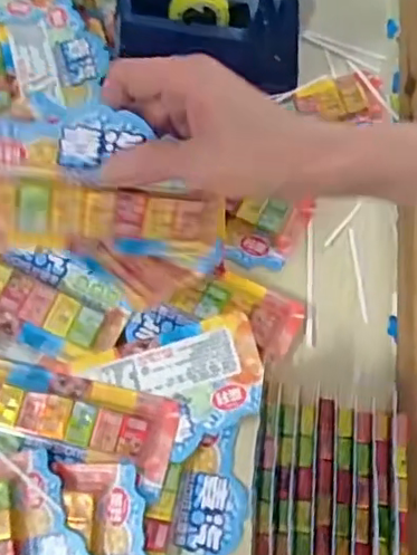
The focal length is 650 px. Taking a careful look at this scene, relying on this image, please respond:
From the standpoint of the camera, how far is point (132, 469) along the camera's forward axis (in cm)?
38.7

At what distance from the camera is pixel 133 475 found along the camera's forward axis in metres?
0.39

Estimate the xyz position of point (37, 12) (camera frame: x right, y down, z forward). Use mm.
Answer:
(-138, -213, 522)

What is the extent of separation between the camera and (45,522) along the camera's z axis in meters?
0.37

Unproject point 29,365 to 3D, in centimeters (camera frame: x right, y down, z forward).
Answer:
(-11.7, 5.8, 42.1)

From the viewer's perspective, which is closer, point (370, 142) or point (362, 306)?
point (370, 142)

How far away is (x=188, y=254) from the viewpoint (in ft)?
1.24

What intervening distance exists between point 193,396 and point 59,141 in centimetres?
17.3

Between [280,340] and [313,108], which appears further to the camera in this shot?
[313,108]

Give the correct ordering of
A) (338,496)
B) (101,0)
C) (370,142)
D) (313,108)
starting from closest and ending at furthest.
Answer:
(370,142) < (338,496) < (313,108) < (101,0)

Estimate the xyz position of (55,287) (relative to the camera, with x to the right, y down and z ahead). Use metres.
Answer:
(-0.101, 0.007, 0.427)

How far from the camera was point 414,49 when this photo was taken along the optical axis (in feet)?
1.64

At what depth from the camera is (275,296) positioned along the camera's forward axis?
426mm

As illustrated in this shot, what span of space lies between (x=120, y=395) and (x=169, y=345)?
1.73 inches

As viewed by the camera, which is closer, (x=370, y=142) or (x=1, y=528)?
(x=370, y=142)

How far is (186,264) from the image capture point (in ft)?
1.26

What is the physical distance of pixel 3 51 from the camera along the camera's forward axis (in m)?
0.51

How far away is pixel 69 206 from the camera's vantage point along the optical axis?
0.33 m

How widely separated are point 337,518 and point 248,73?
0.33 m

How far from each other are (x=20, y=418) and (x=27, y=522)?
63 millimetres

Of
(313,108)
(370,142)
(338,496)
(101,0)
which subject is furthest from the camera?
(101,0)

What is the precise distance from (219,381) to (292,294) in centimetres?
8.2

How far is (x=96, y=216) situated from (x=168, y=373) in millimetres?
118
